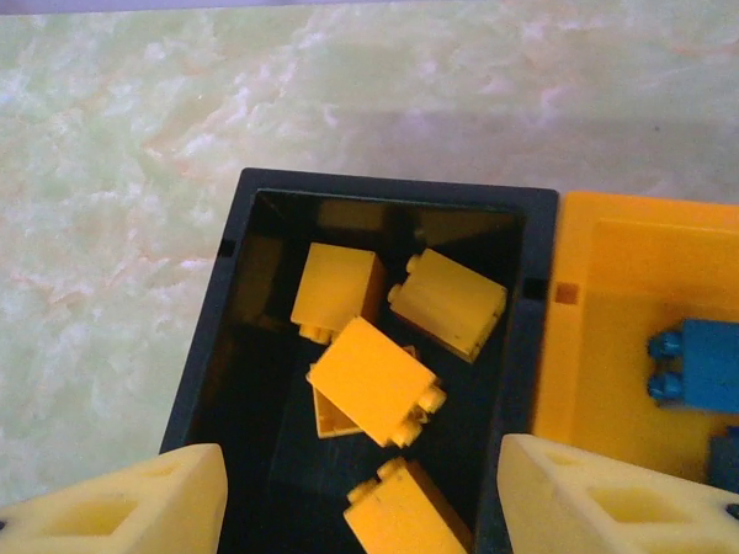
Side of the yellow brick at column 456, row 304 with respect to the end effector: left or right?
right
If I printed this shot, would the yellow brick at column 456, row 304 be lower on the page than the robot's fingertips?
no
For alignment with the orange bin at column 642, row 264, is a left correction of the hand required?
no
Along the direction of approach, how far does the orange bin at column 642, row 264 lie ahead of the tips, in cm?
approx. 8.7cm
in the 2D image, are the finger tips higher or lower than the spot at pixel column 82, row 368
lower
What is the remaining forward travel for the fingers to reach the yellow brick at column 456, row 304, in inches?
approx. 4.2in
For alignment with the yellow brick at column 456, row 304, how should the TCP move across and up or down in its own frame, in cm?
4.1cm to the right, then 2.3cm down
